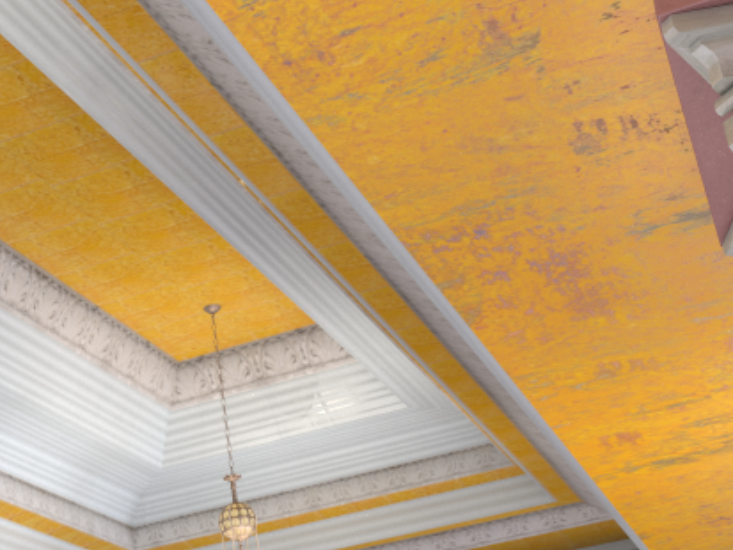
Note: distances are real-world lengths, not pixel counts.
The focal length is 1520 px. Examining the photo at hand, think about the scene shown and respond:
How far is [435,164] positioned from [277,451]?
19.1 ft

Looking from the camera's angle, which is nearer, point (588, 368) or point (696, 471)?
point (588, 368)

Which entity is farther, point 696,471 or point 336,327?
point 336,327

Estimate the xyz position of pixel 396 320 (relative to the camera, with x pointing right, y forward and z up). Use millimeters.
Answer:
(114, 5992, -174)

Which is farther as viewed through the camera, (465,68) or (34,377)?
(34,377)

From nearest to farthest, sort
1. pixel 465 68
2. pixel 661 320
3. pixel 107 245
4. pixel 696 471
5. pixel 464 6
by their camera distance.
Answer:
pixel 464 6 < pixel 465 68 < pixel 661 320 < pixel 696 471 < pixel 107 245

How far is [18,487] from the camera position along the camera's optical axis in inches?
325

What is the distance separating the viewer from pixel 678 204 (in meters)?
3.82

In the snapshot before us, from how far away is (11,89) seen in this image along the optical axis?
6110 mm

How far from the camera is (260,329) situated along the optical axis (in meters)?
8.66

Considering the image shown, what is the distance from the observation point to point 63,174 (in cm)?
676

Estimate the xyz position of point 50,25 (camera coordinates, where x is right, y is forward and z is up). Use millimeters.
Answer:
(-962, 4913, 732)

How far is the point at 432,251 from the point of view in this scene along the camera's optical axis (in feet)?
12.6

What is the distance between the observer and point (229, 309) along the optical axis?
27.4ft

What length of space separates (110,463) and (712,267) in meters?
5.31

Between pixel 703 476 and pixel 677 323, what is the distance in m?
1.82

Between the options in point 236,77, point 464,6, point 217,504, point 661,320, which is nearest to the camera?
point 464,6

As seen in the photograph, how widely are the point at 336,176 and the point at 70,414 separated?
4936mm

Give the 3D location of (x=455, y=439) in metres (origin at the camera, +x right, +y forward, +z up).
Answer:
(0.52, 8.98, -0.93)

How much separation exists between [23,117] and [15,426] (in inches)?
87.2

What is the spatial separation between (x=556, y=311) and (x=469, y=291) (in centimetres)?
34

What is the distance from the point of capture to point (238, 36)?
2.88 meters

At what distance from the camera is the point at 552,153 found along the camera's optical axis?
3476 millimetres
